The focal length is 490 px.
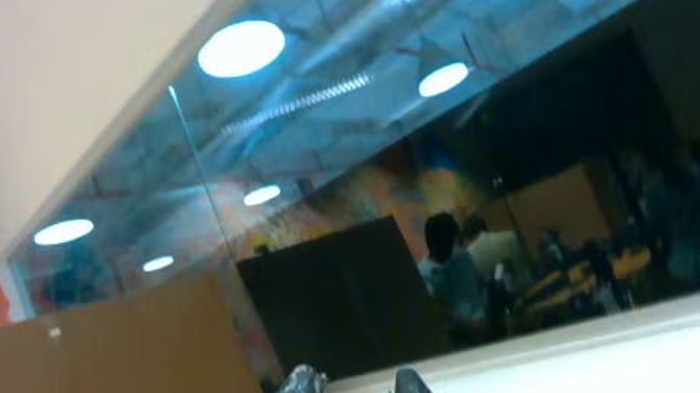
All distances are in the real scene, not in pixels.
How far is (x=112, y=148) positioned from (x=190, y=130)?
0.266m

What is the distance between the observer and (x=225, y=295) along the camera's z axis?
51.71 inches

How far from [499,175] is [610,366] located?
0.372m

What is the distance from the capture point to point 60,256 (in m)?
2.491

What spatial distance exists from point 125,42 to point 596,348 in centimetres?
136.2

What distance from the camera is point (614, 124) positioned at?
2.564 ft

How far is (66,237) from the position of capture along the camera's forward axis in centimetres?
217.6

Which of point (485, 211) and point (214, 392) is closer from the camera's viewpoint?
point (485, 211)

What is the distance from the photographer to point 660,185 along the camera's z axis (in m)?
0.736

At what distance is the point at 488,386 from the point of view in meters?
0.868

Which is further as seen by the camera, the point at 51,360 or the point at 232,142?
the point at 232,142

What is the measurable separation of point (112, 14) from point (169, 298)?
82.7 centimetres

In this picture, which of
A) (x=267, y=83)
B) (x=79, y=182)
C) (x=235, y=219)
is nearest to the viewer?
(x=267, y=83)

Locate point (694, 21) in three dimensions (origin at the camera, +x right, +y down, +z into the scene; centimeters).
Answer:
(50.2, -25.4, 70.3)

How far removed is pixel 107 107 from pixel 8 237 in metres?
1.115

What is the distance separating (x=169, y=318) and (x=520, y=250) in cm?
81.8

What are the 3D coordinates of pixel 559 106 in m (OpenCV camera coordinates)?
(0.363, -0.156, 0.843)

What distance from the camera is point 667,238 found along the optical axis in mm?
728

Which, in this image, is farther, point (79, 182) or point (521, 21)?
point (79, 182)

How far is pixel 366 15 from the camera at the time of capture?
3.708 feet

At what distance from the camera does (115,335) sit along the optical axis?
3.473 ft

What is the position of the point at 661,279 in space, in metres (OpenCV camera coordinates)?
(0.479, 0.127, 0.734)

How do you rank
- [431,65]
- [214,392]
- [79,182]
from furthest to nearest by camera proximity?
1. [79,182]
2. [214,392]
3. [431,65]
